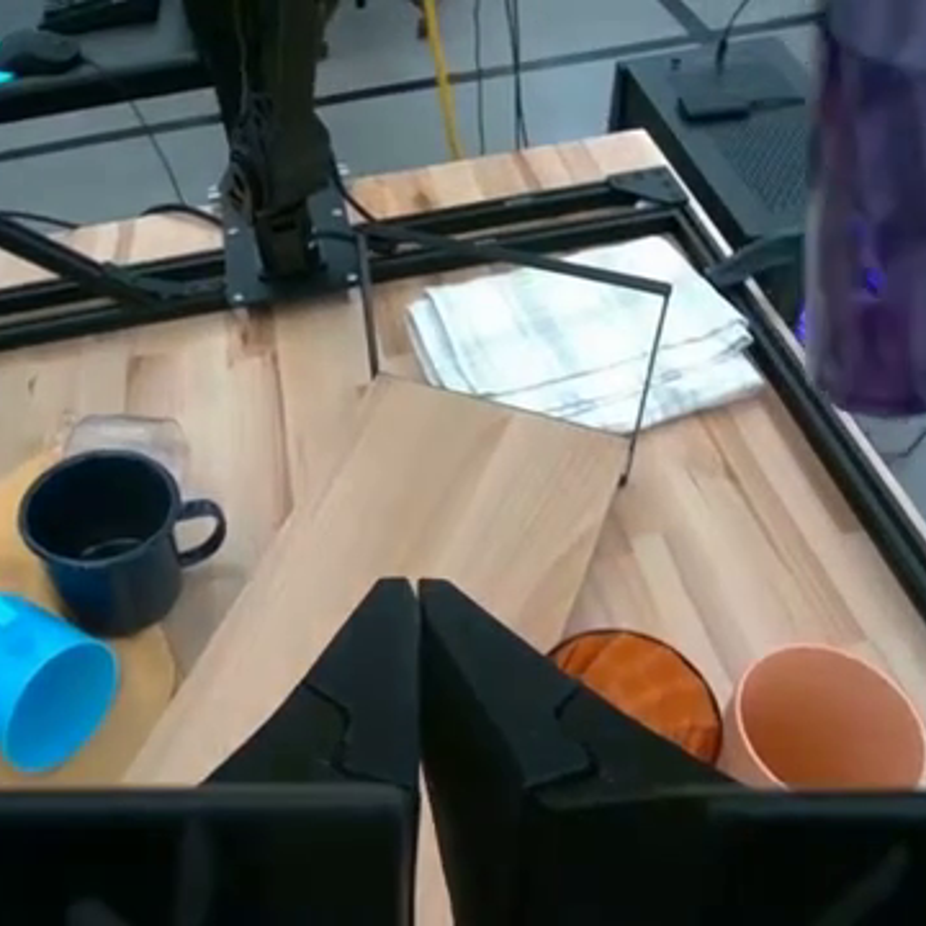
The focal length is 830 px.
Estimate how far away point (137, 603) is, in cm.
55.2
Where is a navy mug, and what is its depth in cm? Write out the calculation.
Pixel: (117, 531)
Edges: (69, 456), (159, 618)
Size in the image = √((159 - 69)² + (618 - 456)²) = 185 px
Actual size ≈ 12.7 cm
Distance = focal length · actual size / size in the image = 830 · 12.7 / 185 = 57.0 cm
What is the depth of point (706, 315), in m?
0.679
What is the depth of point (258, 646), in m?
0.516
